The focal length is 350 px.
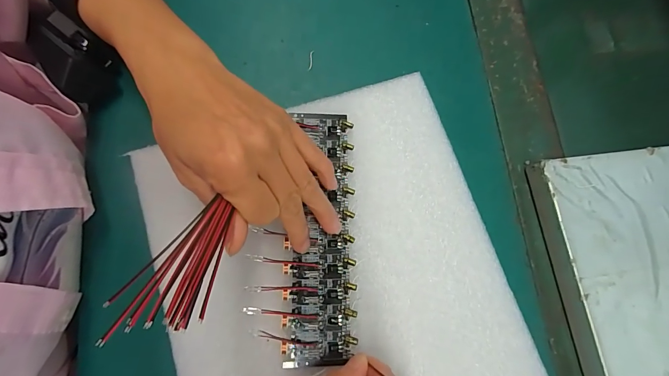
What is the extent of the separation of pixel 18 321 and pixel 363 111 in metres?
0.230

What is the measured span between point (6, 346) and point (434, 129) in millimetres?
275

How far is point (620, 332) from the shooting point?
0.227m

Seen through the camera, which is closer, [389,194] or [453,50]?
[389,194]

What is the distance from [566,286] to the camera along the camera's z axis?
23.7 cm

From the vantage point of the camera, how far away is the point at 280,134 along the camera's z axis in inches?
7.24

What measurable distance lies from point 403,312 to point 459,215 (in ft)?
0.251

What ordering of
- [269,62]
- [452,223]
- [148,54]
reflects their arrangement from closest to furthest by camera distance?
1. [148,54]
2. [452,223]
3. [269,62]

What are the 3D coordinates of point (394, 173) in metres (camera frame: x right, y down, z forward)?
(0.043, -0.011, 0.247)

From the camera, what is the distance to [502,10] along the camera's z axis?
29.4cm

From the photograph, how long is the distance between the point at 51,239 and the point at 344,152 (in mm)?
191

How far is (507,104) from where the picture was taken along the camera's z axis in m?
0.276

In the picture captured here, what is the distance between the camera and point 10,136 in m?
0.172

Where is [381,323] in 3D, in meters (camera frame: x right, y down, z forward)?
(0.030, 0.087, 0.227)

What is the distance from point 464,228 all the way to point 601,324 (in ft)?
0.339

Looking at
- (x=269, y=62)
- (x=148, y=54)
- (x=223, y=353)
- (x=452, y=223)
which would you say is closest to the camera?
(x=148, y=54)

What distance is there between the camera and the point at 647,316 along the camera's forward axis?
0.753 ft

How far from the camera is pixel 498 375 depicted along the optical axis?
0.732ft

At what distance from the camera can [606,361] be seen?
0.222 meters

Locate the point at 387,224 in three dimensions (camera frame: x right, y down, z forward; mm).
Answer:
(36, 24, 240)

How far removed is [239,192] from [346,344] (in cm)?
12.2

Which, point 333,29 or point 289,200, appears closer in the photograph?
point 289,200
